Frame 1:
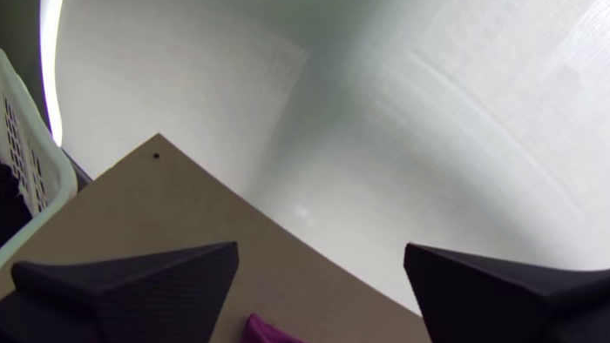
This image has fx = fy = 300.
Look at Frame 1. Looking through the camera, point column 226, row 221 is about 0.286 m away.
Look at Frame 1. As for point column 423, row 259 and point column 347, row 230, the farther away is point column 347, row 230.
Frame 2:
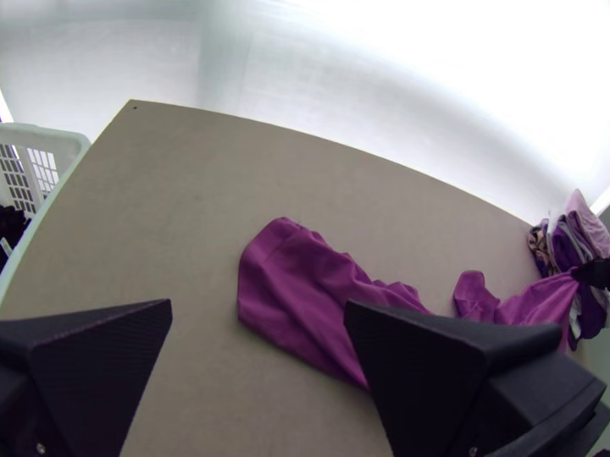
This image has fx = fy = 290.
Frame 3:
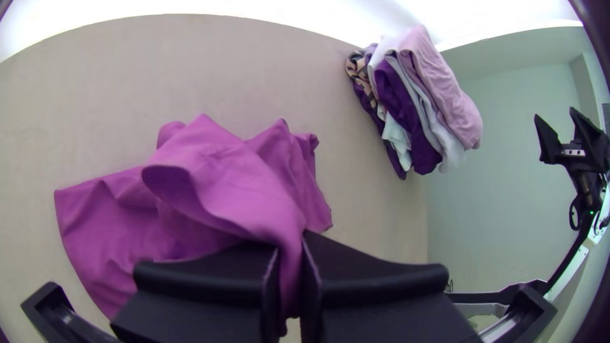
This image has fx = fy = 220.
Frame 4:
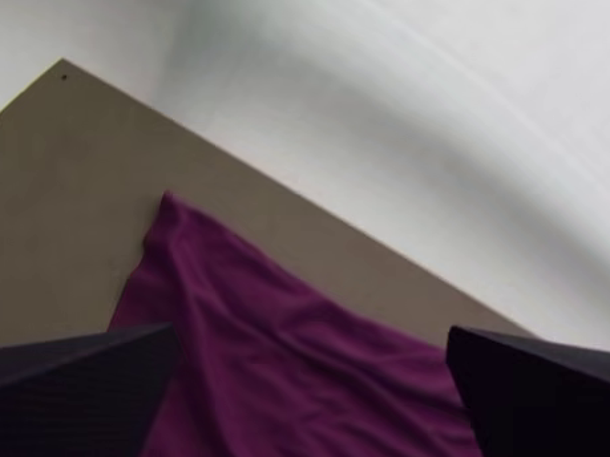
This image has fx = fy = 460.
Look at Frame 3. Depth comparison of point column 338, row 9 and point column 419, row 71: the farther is point column 338, row 9.
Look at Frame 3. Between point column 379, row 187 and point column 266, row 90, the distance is 0.318 m.
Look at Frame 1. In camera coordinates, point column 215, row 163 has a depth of 0.396 m.
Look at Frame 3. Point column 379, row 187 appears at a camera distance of 0.459 m.
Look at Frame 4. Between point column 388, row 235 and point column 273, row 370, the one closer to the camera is point column 273, row 370.
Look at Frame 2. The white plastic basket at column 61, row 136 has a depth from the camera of 0.327 m.
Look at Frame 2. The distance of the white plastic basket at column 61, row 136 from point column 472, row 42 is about 0.727 m.
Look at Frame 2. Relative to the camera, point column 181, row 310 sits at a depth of 0.253 m.
